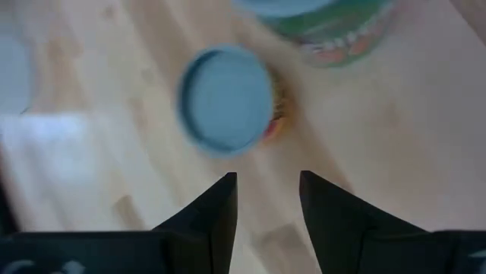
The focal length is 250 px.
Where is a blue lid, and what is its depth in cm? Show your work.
Pixel: (225, 99)
Endpoints: (225, 45), (225, 155)
Apparent size = 155 − 45 = 110 px
Real size ≈ 6.3 cm
Depth = focal length × real size / apparent size = 250 × 6.3 / 110 = 14.3 cm
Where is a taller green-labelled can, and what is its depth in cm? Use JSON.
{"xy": [335, 29], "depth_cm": 8.4}
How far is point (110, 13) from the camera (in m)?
0.23
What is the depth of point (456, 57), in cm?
12.0
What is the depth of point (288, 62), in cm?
15.8
